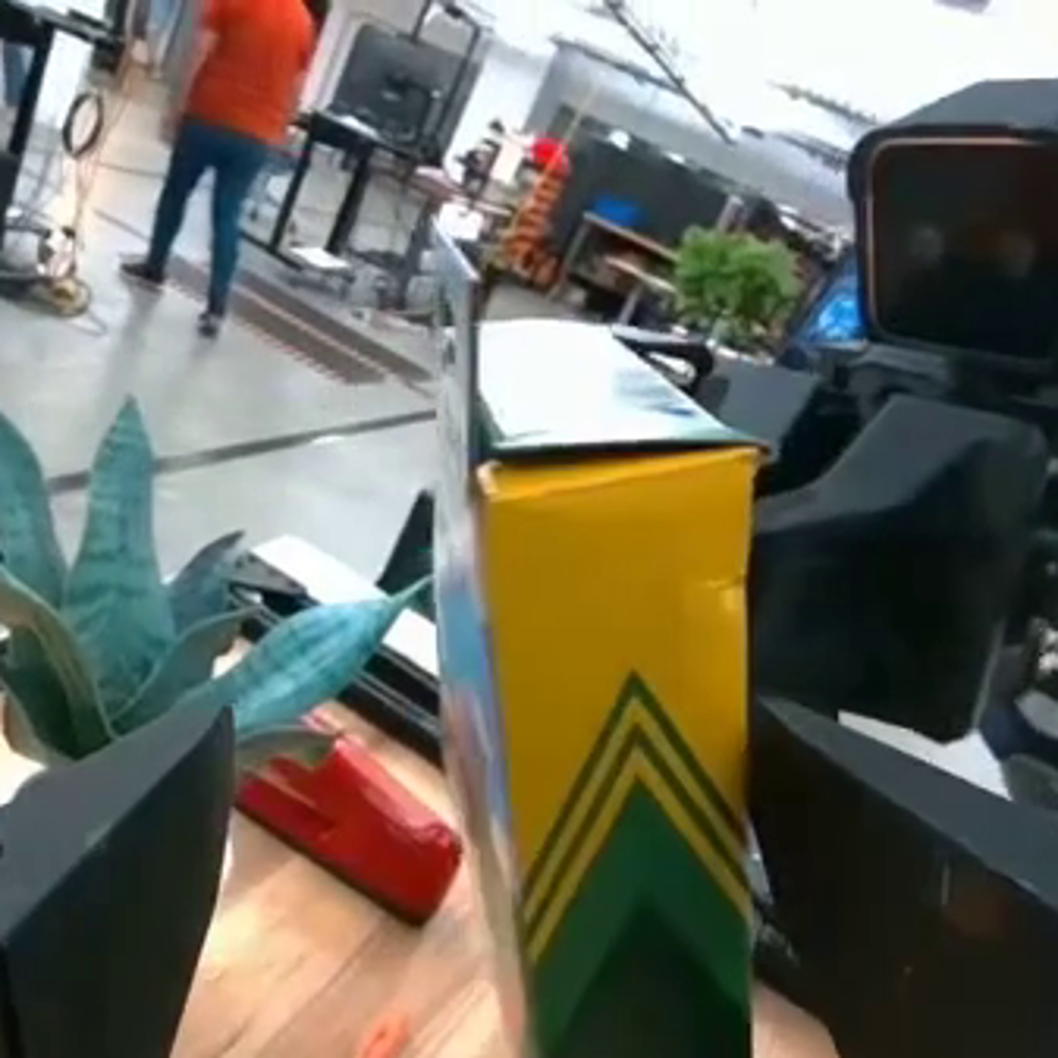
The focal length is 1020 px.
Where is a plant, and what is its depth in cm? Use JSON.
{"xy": [736, 268], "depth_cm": 184.6}
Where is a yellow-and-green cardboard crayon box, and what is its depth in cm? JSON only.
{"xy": [594, 491], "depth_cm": 8.7}
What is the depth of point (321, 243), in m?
5.983
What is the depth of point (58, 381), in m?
3.517
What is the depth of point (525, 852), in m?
0.093
